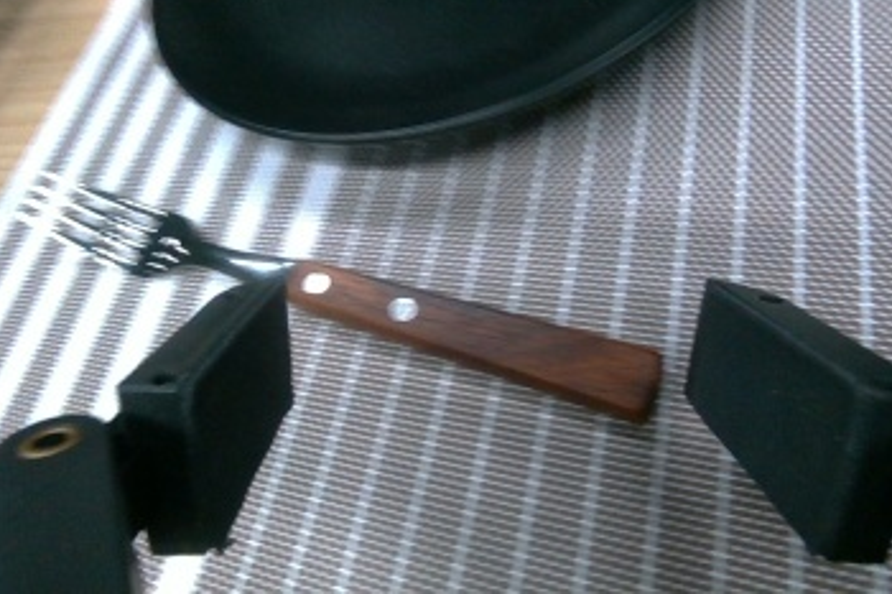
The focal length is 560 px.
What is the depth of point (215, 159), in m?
0.196
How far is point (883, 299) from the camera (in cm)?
11.9
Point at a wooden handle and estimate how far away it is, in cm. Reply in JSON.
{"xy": [595, 370], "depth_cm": 12.2}
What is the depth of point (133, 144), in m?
0.212
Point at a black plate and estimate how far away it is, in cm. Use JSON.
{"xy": [322, 62], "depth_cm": 18.6}
